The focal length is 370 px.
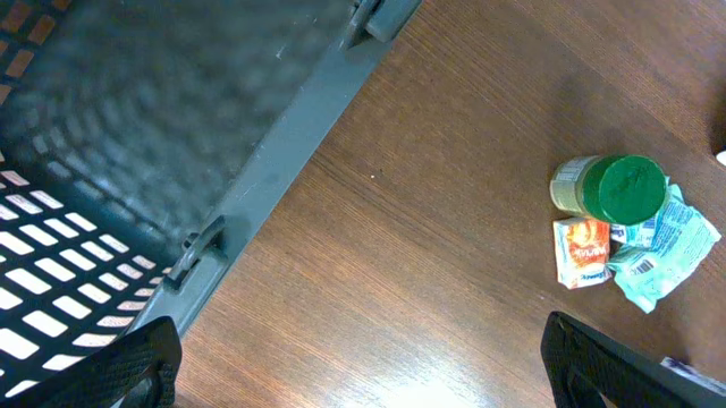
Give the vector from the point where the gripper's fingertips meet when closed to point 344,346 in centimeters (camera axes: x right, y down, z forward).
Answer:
(-2.3, 13.0, 33.0)

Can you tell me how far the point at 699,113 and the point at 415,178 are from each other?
341mm

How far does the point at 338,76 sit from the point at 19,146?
385 millimetres

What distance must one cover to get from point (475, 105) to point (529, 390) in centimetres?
34.7

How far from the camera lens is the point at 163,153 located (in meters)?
0.361

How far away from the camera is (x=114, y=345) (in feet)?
0.244

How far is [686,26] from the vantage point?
41.2cm

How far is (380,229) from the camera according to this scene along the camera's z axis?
414 mm

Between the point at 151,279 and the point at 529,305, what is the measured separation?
1.326 ft

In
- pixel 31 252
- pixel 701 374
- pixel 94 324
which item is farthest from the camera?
pixel 701 374

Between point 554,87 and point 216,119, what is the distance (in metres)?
0.365

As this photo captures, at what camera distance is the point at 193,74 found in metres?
0.355

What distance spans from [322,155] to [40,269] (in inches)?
10.02

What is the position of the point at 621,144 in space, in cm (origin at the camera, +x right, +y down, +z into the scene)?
(29.6, -7.0, 42.1)

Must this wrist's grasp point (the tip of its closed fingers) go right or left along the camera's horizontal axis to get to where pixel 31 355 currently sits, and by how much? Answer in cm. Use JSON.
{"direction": "left", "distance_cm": 19.1}

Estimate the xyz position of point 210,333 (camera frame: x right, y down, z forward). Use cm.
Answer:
(-17.4, 14.6, 41.4)

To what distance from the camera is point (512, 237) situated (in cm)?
42.4

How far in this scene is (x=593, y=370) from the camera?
75 mm

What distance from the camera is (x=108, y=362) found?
0.228 feet

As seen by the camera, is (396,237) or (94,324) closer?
(94,324)

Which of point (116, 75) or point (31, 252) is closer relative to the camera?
point (31, 252)

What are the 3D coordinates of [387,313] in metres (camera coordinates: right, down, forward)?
(0.026, 0.125, 0.425)

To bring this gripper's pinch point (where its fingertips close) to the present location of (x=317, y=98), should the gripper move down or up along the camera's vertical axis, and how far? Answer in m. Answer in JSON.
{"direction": "up", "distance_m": 0.071}

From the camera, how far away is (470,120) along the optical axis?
408 millimetres

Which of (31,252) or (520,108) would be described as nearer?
(31,252)

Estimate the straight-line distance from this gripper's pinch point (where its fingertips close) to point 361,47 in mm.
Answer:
95

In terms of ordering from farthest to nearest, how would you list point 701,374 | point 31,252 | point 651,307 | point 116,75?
1. point 701,374
2. point 651,307
3. point 116,75
4. point 31,252
